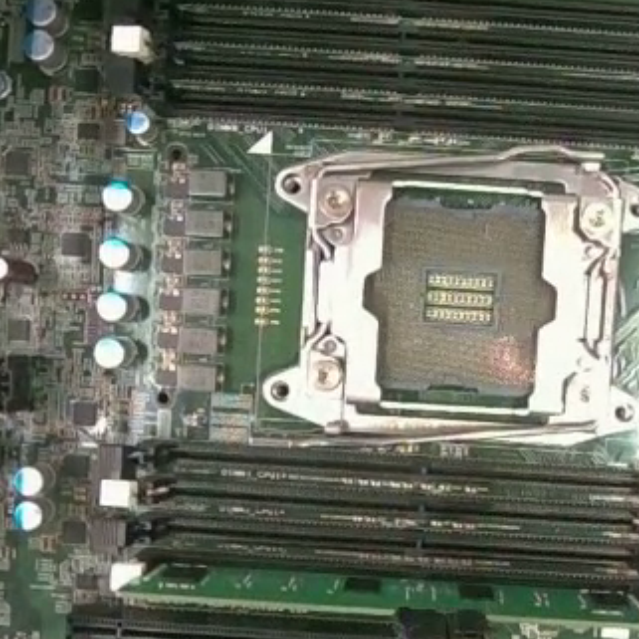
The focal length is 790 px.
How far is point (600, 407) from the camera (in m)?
0.21
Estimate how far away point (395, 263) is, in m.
0.21
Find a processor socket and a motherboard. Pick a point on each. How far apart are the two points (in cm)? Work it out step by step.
Processor socket: at (460, 273), depth ≈ 21.1 cm
Motherboard: at (363, 289), depth ≈ 20.6 cm
Offset across the image ≈ 2.6 cm
Depth offset = 21.1 - 20.6 = 0.5 cm
Distance = √(offset across the image² + depth offset²) = √(2.6² + 0.5²) = 2.6 cm
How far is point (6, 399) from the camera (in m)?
0.20
